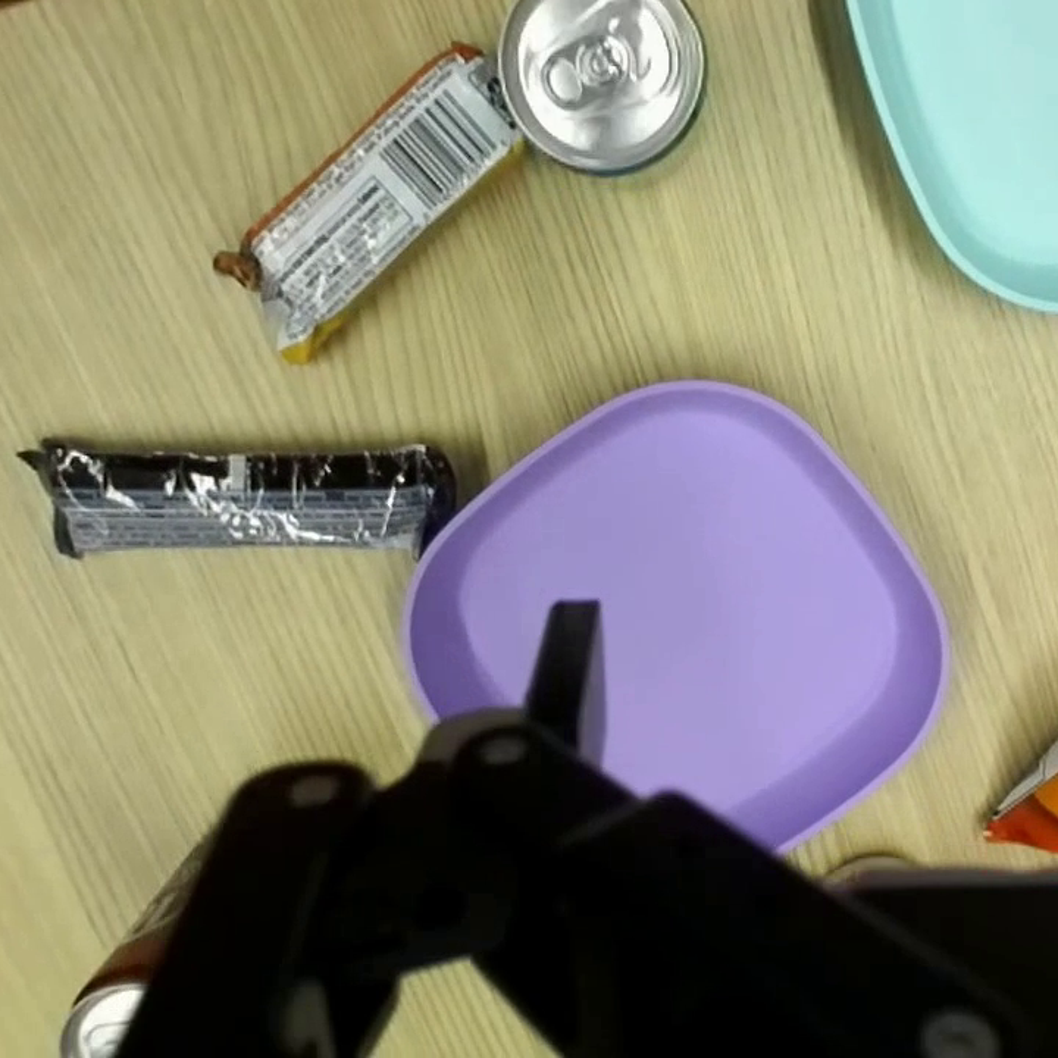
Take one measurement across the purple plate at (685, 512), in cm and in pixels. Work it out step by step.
Physical span ≈ 19.2 cm
Edge pixels: (468, 505), (941, 688)
Span in pixels = √((941 − 468)² + (688 − 505)²) = 507 px
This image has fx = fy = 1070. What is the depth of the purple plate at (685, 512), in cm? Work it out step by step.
Distance from the camera = focal length × physical span / span in pixels = 1070 × 19.2 / 507 = 40.5 cm
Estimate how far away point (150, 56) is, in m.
0.377
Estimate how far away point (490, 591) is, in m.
0.425
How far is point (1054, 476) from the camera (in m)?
0.419
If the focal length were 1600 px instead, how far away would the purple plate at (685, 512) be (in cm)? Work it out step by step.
Distance from the camera = focal length × physical span / span in pixels = 1600 × 19.2 / 507 = 60.6 cm
